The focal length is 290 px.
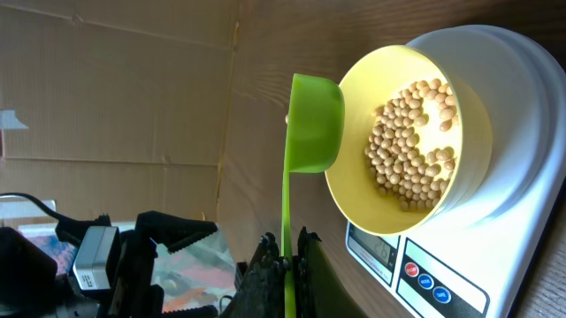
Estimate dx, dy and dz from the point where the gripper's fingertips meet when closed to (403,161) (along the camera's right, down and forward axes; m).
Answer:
(0.089, -0.032, 0.111)

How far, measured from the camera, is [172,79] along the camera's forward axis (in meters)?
0.868

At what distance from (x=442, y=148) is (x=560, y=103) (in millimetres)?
59

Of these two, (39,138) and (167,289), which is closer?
(39,138)

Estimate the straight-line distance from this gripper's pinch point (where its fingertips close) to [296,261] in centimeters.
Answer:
1.6

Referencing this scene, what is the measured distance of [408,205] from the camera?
0.664ft

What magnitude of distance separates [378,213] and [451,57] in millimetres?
114

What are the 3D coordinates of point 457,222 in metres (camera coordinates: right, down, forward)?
(0.115, 0.042, 0.184)

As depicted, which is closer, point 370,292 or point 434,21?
point 434,21

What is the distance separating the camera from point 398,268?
24.4 centimetres

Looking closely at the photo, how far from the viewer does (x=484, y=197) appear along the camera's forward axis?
0.166 metres

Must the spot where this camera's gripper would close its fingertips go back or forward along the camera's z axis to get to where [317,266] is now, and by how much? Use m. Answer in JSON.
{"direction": "back", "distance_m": 0.026}

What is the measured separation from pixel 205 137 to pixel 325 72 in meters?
0.632

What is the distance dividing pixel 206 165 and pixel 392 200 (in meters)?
0.833

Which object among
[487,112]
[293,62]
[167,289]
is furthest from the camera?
[167,289]

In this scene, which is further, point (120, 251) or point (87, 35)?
point (87, 35)

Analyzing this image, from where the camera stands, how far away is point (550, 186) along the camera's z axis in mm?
151

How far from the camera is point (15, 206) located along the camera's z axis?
2.621ft

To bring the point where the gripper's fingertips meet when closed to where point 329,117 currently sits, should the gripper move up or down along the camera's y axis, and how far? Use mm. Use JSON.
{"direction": "up", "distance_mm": 51}

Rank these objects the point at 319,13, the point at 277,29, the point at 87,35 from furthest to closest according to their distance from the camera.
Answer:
the point at 87,35 > the point at 277,29 > the point at 319,13

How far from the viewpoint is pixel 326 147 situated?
4.77 inches

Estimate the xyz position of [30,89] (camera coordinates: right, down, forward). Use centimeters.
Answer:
(-66.0, -17.9, 75.1)

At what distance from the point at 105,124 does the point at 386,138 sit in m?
0.854

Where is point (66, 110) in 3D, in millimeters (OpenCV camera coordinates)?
(-593, -129, 790)

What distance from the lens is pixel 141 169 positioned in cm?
90.3

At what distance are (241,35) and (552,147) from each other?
0.821 metres

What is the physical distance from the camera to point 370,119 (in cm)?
23.6
